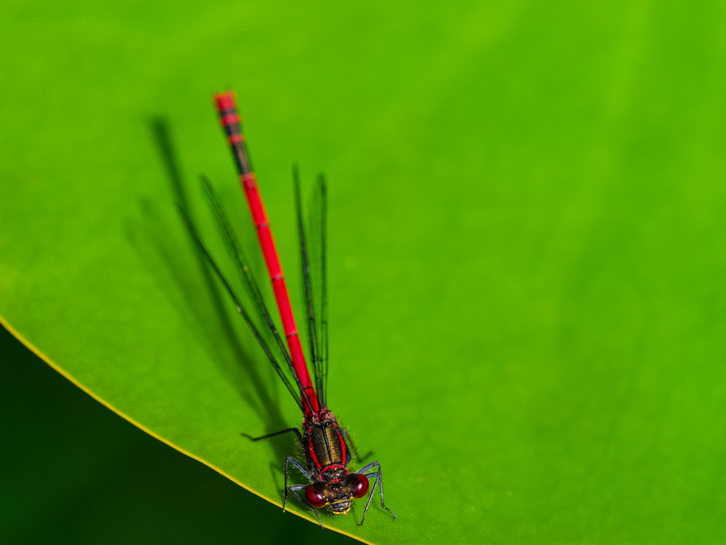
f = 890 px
distance from camera to the red damselfly at <286, 343>?
a. 30.6 cm b. 6.8 cm c. 3.2 cm d. 14.5 cm
-> b. 6.8 cm
Tell me the distance between the red damselfly at <286, 343> and pixel <626, 61>.
a. 6.1 cm b. 2.0 cm c. 3.5 cm d. 1.2 cm
-> c. 3.5 cm
Range to pixel <116, 341>?
a. 11.9 cm b. 5.9 cm c. 2.9 cm
-> b. 5.9 cm
